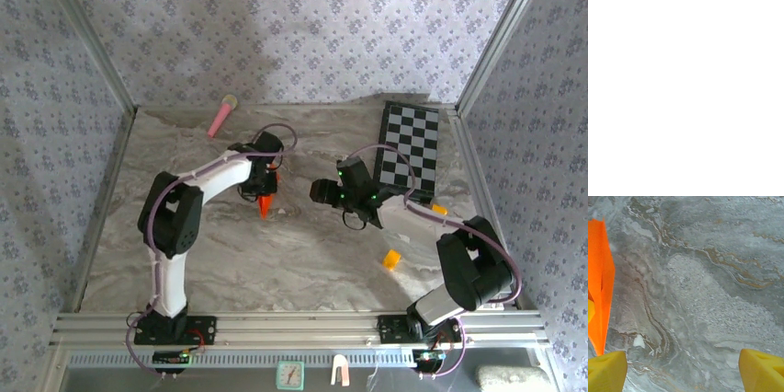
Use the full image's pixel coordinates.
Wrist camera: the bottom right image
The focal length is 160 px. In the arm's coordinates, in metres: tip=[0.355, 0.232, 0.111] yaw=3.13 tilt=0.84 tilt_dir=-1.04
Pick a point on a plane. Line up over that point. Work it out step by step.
Plane: at (594, 267)
Where the gripper would land: (727, 348)
Offset right in the image ≈ -0.147 m
Offset up in the image ≈ 0.103 m
Image right, in the arm's axes = (cos(yaw), sin(yaw)) = (cos(3.13), sin(3.13)) = (-1.000, 0.012)
Image up, in the arm's axes = (-sin(yaw), cos(yaw)) = (-0.012, -1.000)
Move = offset right × image right + offset up × image up = -0.147 × (-1.000, 0.012) + 0.103 × (-0.012, -1.000) = (0.146, -0.105) m
New position = tip + move = (0.355, 0.232) + (0.146, -0.105) = (0.501, 0.127) m
Distance to move = √(0.146² + (-0.105)²) = 0.180 m
Lined up before the move (within 0.02 m)? 0.180 ≥ 0.02, so no
